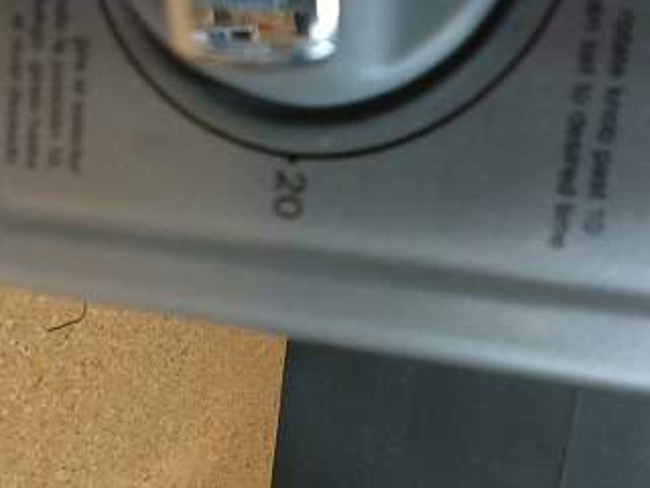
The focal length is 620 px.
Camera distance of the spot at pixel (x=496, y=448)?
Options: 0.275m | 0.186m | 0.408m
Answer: 0.408m
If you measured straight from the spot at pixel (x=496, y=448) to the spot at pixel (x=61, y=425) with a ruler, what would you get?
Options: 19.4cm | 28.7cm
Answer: 28.7cm
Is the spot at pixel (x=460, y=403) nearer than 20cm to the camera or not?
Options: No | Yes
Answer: No
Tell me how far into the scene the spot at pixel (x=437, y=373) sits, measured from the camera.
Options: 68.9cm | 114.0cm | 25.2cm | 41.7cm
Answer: 41.7cm
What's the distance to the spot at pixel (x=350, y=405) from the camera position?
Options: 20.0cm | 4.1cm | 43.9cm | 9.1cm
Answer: 43.9cm
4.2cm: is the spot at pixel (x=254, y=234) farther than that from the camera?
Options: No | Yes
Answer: Yes
